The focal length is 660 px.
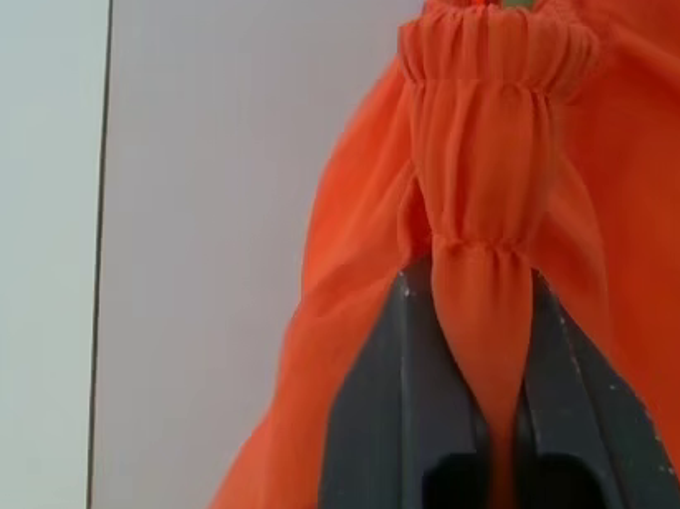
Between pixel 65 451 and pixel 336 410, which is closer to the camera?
pixel 336 410

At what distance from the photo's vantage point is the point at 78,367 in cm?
30.5

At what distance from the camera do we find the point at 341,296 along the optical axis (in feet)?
0.331

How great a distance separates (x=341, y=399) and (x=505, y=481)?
0.74 inches

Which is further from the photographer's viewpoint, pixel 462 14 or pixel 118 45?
pixel 118 45

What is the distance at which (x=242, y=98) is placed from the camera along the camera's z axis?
327 millimetres

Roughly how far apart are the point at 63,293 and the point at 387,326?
280mm

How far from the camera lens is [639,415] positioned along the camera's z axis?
64mm

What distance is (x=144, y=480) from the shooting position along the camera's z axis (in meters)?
0.286

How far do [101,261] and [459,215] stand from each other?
27.9 centimetres

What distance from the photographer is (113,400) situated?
0.300m

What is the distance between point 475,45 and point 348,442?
45 millimetres

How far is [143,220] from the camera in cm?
32.5

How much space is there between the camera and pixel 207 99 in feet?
1.094

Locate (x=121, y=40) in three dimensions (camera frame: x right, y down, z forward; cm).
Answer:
(-11.9, -11.8, 36.5)

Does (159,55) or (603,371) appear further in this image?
(159,55)

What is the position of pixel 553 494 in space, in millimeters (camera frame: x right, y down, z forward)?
(21, 23, 62)

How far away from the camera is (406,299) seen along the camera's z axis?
0.073 meters

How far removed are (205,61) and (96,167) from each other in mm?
77

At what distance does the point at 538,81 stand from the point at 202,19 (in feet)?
1.032

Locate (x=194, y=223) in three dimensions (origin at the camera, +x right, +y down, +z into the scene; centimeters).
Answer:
(-6.8, -1.5, 31.6)
